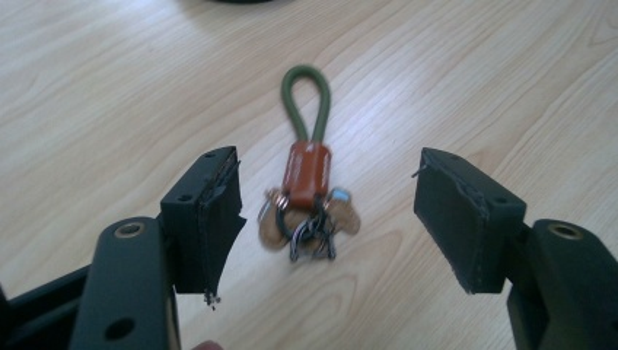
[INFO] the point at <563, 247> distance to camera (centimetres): 7
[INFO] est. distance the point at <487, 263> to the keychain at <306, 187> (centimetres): 11
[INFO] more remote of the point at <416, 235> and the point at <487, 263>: point at <416, 235>
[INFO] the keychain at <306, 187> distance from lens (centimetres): 18
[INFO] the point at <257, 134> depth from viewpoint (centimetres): 21
